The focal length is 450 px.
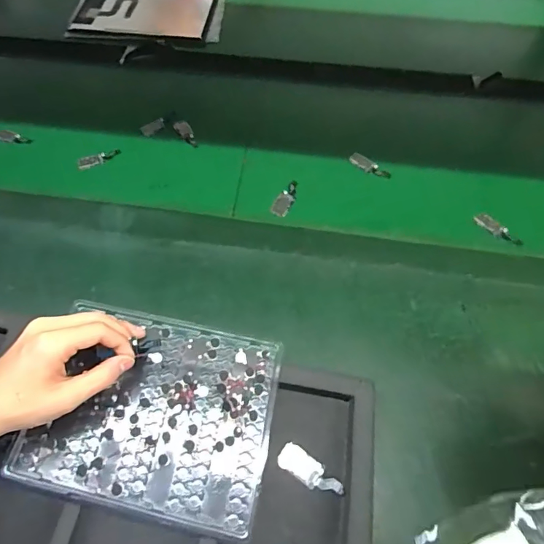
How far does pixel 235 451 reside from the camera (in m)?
0.408

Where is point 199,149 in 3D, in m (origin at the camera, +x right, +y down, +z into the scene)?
(-0.106, -0.177, 0.639)

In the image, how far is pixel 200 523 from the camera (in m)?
0.382

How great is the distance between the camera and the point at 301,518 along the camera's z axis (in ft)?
1.328

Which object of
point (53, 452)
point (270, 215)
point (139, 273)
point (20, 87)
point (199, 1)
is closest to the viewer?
point (53, 452)

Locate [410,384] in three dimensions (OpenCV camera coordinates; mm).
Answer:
(138, 113, 483)

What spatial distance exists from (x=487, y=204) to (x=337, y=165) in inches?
7.77

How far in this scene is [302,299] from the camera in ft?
1.710

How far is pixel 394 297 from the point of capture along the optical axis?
533 millimetres

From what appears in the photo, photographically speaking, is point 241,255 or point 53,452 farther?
point 241,255

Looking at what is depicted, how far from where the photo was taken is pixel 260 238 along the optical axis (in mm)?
559

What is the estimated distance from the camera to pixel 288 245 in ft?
1.822

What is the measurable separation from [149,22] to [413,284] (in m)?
0.653

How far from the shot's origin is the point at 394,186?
62.7 centimetres

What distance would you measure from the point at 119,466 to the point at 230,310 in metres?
0.192

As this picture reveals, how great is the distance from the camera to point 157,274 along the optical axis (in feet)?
1.741

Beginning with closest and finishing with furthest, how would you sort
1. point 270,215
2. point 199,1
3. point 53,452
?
point 53,452
point 270,215
point 199,1

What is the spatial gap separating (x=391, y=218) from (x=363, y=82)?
285mm

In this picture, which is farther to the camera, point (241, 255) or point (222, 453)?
point (241, 255)

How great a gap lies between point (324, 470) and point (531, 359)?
0.822 ft

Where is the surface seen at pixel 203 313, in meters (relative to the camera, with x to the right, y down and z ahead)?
(-0.079, 0.046, 0.510)

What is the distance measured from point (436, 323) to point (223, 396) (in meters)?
0.250

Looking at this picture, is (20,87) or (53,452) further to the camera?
(20,87)
